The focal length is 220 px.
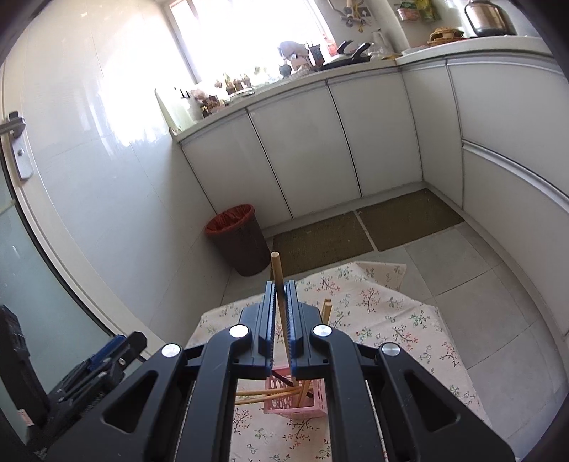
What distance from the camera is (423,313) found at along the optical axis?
0.341 meters

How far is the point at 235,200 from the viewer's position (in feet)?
3.839

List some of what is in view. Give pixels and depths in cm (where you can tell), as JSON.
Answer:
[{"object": "holder", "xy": [295, 400], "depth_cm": 26.6}, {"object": "wooden chopstick", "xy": [279, 281]}]

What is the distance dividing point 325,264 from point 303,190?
0.413m

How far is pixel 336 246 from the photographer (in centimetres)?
103.3

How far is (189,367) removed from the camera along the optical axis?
0.209 feet

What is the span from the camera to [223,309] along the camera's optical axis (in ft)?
1.854

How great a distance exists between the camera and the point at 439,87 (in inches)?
20.91

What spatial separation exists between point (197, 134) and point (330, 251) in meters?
0.881

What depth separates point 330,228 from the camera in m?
1.165

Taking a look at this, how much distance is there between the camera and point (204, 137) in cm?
97.4

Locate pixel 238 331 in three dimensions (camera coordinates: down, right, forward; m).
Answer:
(0.037, -0.016, 0.077)

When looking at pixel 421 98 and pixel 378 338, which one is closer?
pixel 378 338

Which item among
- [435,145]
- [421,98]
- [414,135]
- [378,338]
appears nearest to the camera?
[378,338]

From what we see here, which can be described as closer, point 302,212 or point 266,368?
point 266,368

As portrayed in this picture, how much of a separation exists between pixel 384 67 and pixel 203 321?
1.271 m

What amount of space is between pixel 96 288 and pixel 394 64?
137.8 centimetres

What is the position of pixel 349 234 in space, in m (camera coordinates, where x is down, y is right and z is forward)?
(-0.004, 0.342, 1.060)
